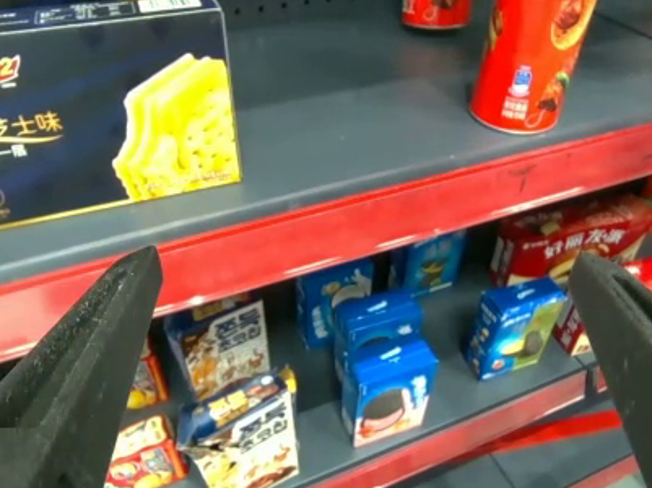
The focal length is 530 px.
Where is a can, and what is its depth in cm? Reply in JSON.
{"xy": [538, 25], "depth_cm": 33.2}
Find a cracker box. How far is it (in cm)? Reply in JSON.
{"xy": [60, 101], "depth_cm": 26.3}
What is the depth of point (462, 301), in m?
0.82
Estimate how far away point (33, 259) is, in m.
0.28
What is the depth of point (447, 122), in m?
0.39
